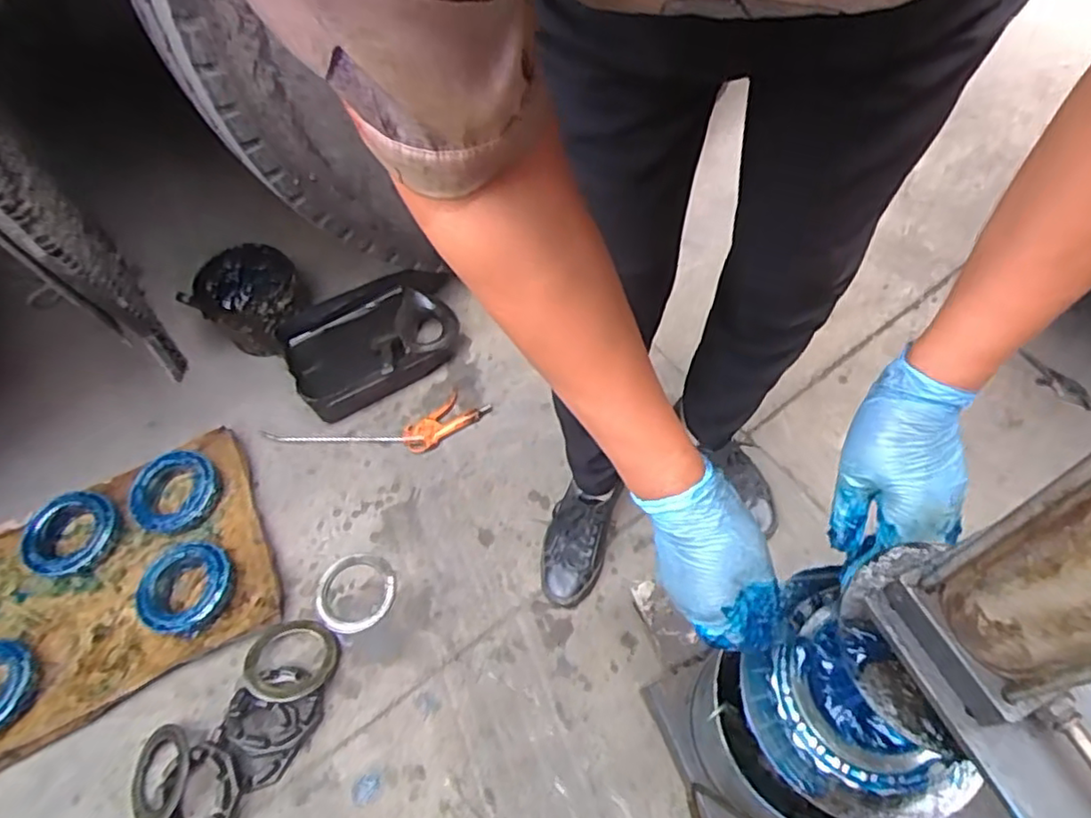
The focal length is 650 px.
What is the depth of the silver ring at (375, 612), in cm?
100.9
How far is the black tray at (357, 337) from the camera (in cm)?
120.3
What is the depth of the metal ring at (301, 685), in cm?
94.1
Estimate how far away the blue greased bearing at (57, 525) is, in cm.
105.4
